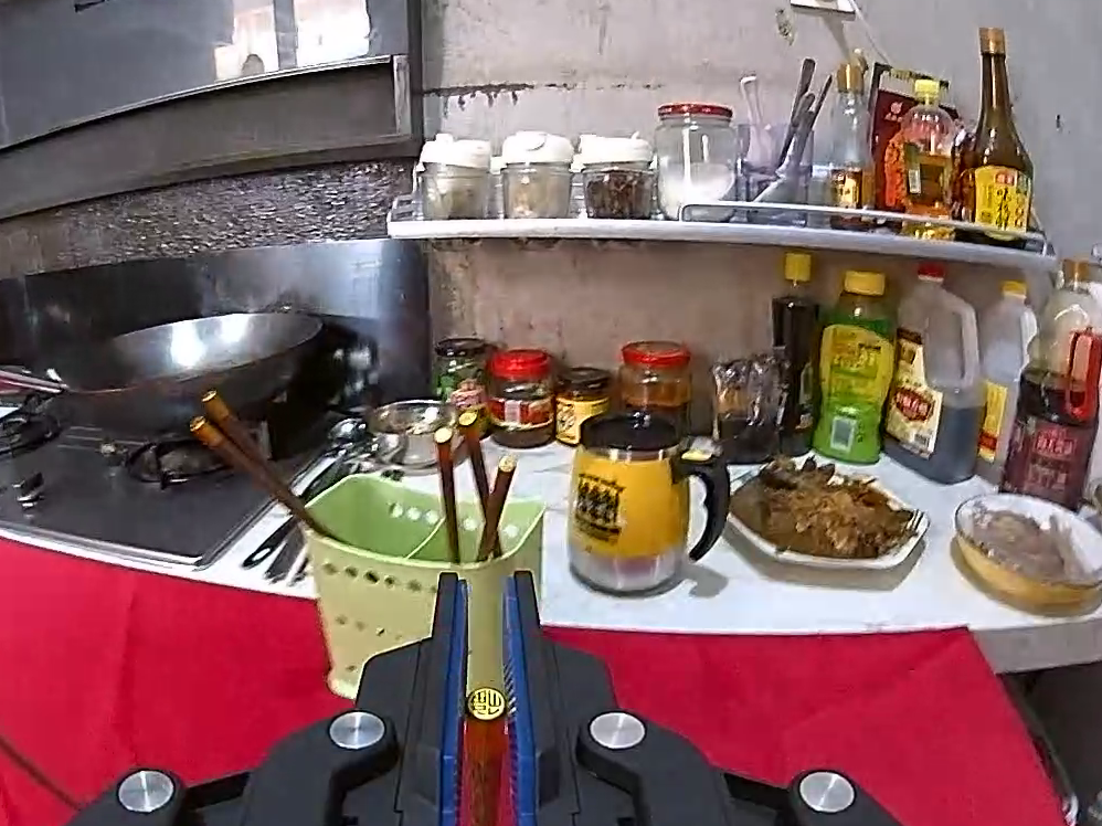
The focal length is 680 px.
Query: What's the grasp width for the yellow mug at (628, 468)?
Result: 12 centimetres
Query: The chopstick at (494, 499) and the yellow mug at (628, 468): which is further from the camera?
Result: The yellow mug
